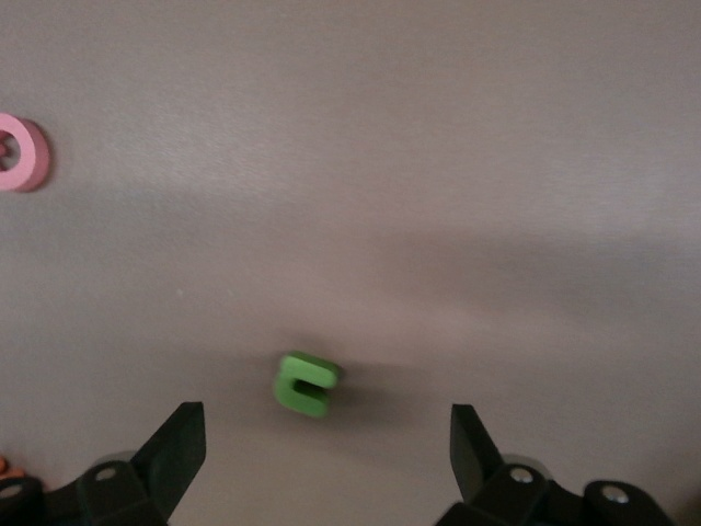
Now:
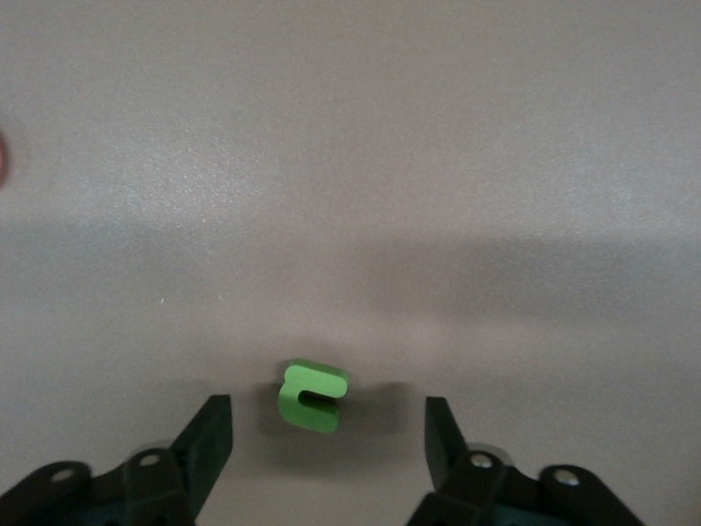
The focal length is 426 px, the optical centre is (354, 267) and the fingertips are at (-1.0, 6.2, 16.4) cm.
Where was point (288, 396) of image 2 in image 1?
[283, 381]
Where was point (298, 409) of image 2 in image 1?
[290, 393]
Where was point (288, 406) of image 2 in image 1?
[281, 388]
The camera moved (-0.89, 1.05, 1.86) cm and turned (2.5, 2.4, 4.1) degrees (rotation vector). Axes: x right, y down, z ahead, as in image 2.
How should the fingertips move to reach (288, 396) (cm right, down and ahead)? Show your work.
In image 1: (283, 381)
Lens distortion: small
Without the rotation = (283, 381) rotated by (-2.5, -2.4, -4.1) degrees = (273, 408)
Parallax in x = 273 - 288 = -15 px
Pixels from centre = 273 - 354 = -81 px
Depth = (focal length * move right - pixels from centre * move ahead) / parallax = (426 * (-0.89) - (-81) * 1.86) / (-15) = (-379.14 - (-150.66)) / (-15) = -228.48 / (-15) = 15.2 cm
Right of the camera = (x - centre x) * depth / focal length = (288 - 354) * 15.2 / 426 = -2.4 cm
Down from the camera = (y - centre y) * depth / focal length = (396 - 267) * 15.2 / 426 = 4.6 cm
From the fingertips = (right, down, depth) - fingertips = (-2.4, 4.6, 15.2) - (-1.0, 6.2, 16.4) = (-1.4, -1.6, -1.2) cm
Between the fingers? maybe
